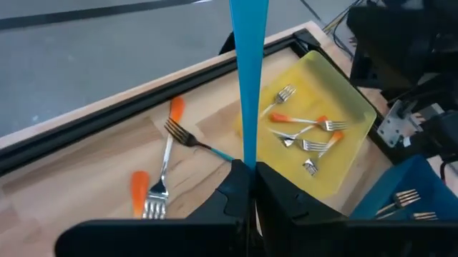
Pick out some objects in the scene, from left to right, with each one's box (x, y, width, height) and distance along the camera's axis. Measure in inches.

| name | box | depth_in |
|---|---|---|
| orange handled fork | [130, 171, 20, 47] | 11.4 |
| orange handled fork | [142, 96, 43, 123] | 11.2 |
| yellow plastic tray | [257, 51, 119, 148] | 20.2 |
| orange handled fork | [270, 112, 77, 19] | 18.4 |
| orange handled fork | [303, 131, 41, 45] | 15.5 |
| blue plastic bin | [350, 156, 108, 64] | 18.4 |

